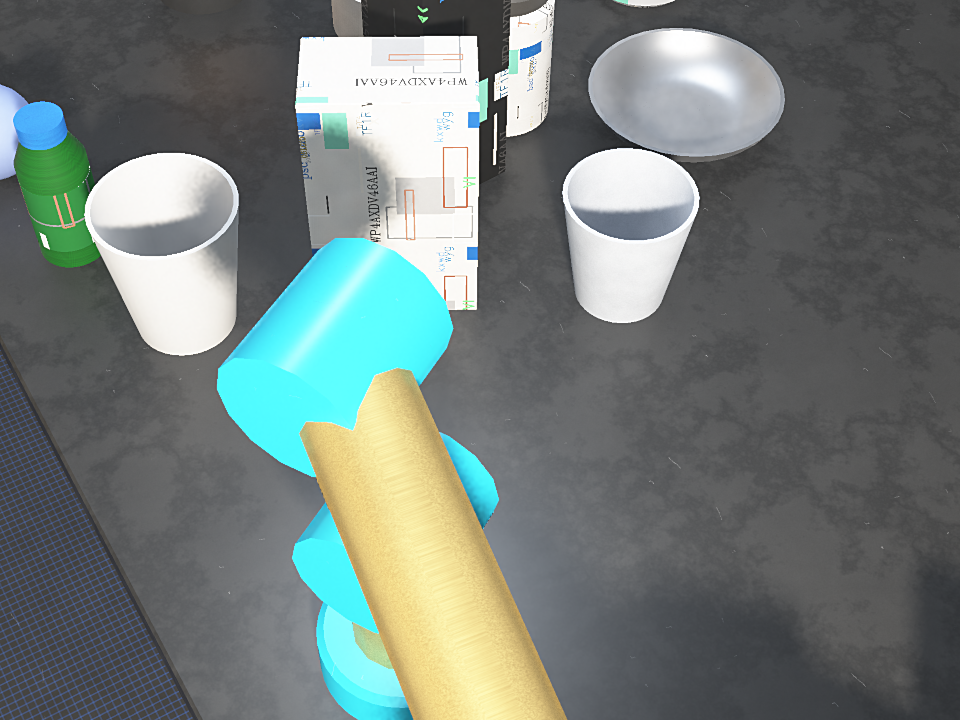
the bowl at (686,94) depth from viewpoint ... 42.1 in.
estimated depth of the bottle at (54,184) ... 35.5 in.
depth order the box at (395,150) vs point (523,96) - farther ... Point (523,96).
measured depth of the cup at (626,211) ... 37.0 in.
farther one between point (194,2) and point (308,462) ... Point (194,2).
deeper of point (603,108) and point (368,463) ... Point (603,108).
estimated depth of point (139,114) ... 41.5 in.
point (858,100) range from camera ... 42.3 in.
